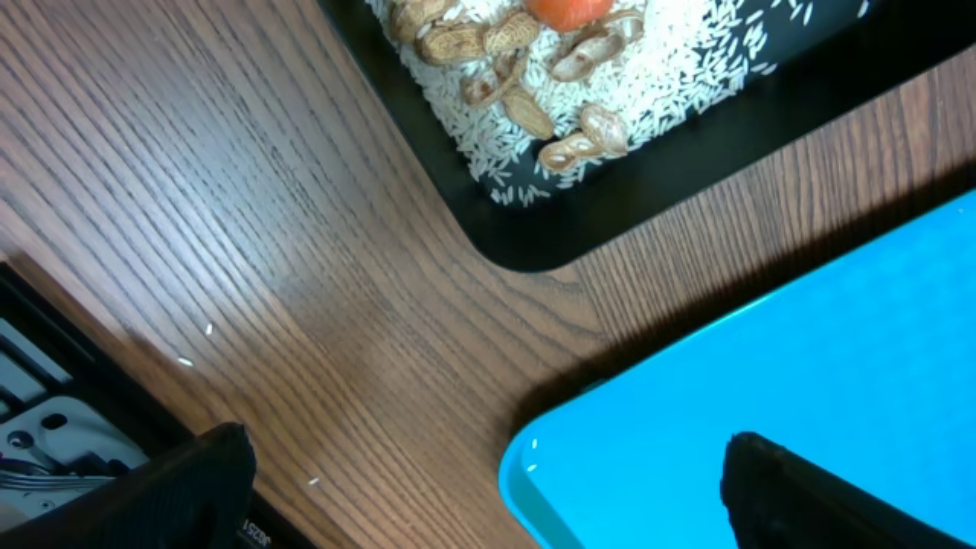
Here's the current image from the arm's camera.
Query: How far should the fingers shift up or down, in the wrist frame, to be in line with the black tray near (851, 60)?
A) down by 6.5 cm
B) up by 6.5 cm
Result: B
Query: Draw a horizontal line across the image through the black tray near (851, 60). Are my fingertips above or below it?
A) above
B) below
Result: B
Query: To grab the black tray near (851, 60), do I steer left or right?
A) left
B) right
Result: B
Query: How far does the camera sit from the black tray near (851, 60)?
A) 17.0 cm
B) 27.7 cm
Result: A
